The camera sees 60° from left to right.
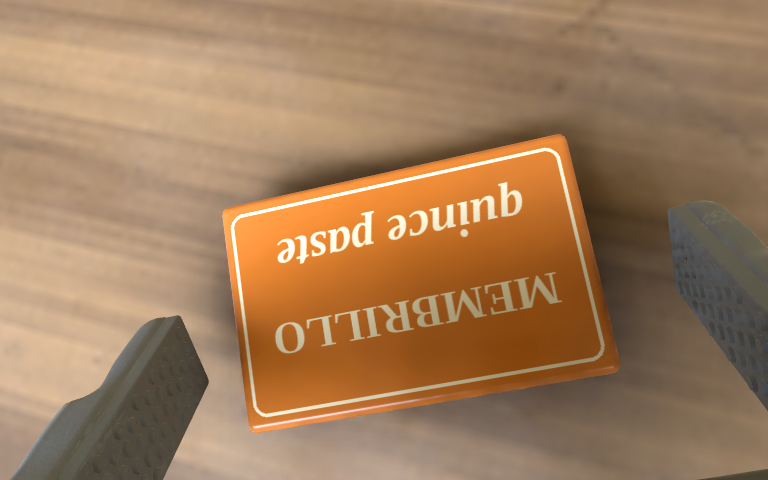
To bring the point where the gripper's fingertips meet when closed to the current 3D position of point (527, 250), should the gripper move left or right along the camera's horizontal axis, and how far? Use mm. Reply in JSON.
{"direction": "right", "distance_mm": 24}

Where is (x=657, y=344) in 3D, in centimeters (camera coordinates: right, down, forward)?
(6.6, 2.5, 16.1)

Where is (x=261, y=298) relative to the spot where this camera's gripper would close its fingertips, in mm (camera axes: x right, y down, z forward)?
(-37, 0, 6)

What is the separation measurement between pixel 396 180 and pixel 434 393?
0.050 meters

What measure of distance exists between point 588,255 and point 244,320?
0.081m

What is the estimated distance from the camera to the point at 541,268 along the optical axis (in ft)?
0.484

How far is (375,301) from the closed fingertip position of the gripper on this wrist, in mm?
10

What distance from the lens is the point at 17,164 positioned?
20.3 centimetres

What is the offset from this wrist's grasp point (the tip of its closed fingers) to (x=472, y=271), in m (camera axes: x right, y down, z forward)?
(0.012, -0.007, -0.002)

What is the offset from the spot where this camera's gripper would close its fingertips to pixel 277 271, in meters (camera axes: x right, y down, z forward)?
(-0.034, -0.006, 0.007)

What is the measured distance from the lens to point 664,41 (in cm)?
17.4

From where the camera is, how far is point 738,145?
0.166 meters

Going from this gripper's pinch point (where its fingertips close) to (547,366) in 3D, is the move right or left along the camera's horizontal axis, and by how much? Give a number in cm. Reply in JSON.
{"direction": "right", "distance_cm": 2.7}

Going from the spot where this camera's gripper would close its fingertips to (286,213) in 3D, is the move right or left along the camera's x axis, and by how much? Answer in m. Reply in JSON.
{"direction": "left", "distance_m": 0.032}

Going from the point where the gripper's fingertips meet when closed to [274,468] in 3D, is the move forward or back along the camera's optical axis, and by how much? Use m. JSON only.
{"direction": "forward", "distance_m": 0.021}

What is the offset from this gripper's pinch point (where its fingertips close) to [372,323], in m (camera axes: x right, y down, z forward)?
(-0.011, 0.005, 0.001)

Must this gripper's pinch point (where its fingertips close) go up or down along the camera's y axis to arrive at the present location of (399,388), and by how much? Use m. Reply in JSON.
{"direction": "down", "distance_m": 0.019}

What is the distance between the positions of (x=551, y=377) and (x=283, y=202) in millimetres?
74

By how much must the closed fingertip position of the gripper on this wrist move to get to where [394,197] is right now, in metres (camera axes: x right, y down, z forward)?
(-0.006, -0.024, 0.005)

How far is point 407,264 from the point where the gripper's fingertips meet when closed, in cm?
0.9
